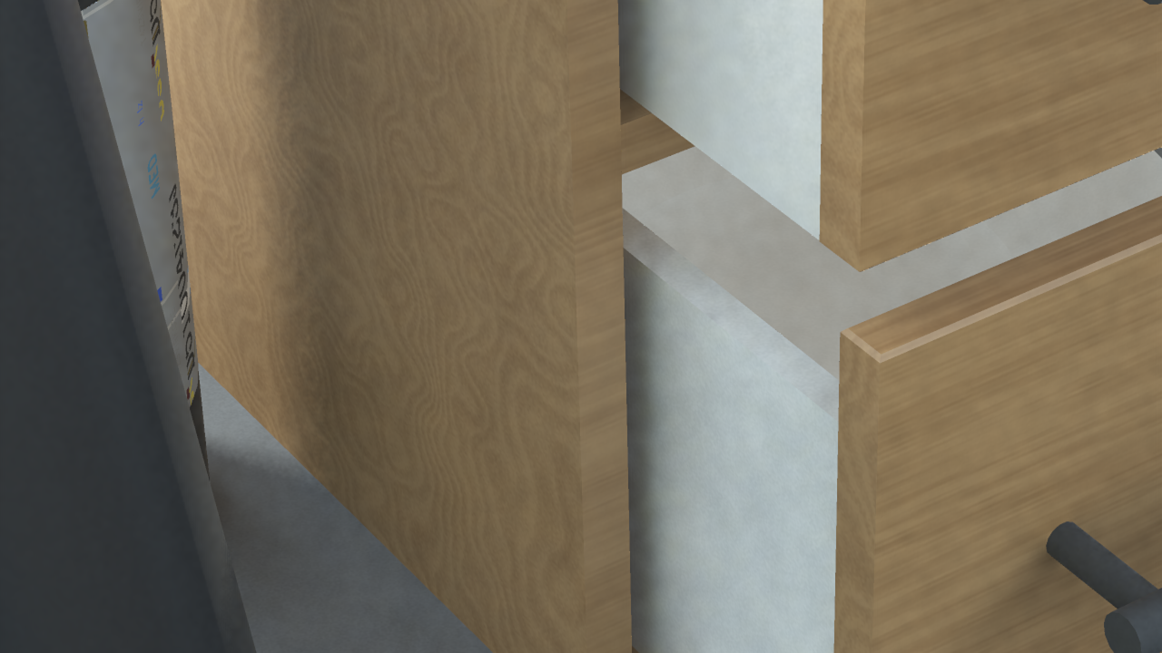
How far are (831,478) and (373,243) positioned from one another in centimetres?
14.1

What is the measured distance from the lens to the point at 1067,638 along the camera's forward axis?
75.4 centimetres

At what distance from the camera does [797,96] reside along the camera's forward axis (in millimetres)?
677

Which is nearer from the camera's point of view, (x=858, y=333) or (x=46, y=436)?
(x=46, y=436)

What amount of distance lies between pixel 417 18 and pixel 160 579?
0.34m

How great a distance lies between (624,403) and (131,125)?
0.12 metres

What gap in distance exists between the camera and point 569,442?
2.498ft

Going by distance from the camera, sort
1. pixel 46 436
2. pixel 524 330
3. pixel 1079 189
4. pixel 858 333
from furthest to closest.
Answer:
pixel 1079 189 > pixel 524 330 > pixel 858 333 > pixel 46 436

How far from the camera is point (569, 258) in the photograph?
2.405 feet

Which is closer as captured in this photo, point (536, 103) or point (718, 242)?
point (536, 103)

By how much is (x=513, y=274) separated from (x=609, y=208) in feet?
0.12

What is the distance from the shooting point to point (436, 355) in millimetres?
802

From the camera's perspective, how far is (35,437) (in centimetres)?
41.0

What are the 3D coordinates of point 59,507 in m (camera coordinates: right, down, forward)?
(-0.058, 0.020, 0.416)

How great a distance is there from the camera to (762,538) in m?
0.75

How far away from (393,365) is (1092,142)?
19.1 cm

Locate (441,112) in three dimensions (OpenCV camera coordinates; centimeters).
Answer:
(-2.8, -4.3, 75.9)

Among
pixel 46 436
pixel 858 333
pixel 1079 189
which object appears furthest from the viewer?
pixel 1079 189

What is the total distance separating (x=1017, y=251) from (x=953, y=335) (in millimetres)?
236

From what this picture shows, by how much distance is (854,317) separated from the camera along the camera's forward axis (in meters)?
0.90

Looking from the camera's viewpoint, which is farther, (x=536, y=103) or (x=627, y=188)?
(x=627, y=188)

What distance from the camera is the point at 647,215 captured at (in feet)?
3.08

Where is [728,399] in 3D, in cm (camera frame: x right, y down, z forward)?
(2.9, 1.4, 73.9)
